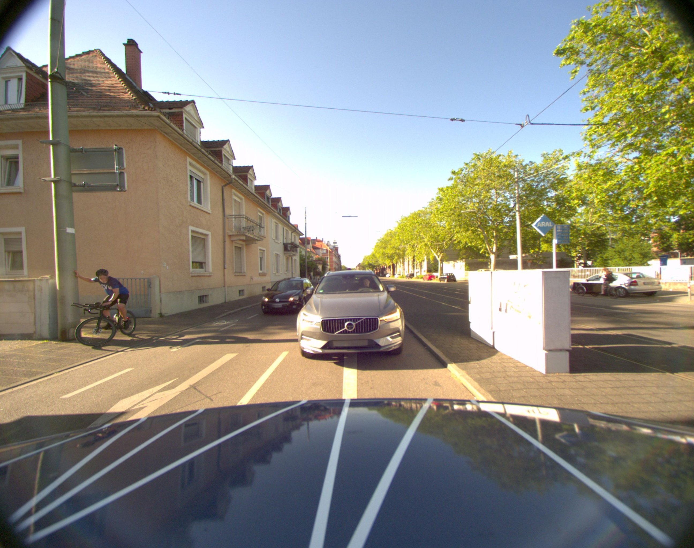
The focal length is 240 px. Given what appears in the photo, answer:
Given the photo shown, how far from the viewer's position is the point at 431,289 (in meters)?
20.8

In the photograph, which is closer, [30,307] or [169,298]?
[30,307]

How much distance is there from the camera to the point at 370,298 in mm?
5208

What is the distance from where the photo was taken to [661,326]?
251 inches

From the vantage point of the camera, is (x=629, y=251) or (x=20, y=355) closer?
(x=20, y=355)

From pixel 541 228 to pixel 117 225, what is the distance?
31.1 metres

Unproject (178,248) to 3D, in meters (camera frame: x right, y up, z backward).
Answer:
(-7.23, 1.21, -10.34)

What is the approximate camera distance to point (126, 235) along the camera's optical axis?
30.1ft

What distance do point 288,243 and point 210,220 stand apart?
13944mm

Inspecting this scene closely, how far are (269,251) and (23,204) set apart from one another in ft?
44.6

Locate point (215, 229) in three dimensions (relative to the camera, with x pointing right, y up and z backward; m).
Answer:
(-7.17, 2.52, -13.14)

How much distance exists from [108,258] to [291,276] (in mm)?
20667

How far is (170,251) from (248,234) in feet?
17.9

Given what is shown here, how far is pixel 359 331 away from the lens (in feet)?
12.6

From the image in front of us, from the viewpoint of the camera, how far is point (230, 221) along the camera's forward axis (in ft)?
48.9

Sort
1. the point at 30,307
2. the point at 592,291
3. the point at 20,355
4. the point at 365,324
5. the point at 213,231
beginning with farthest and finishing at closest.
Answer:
the point at 592,291
the point at 213,231
the point at 30,307
the point at 20,355
the point at 365,324

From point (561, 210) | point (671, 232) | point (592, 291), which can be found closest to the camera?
point (592, 291)

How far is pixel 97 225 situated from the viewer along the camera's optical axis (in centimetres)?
919

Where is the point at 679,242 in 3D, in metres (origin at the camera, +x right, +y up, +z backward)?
(51.21, 5.22, -37.73)

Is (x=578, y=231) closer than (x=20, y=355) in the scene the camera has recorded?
No

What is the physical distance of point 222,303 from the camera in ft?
44.9

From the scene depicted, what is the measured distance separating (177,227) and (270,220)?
12.5 m

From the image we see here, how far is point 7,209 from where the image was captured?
922cm
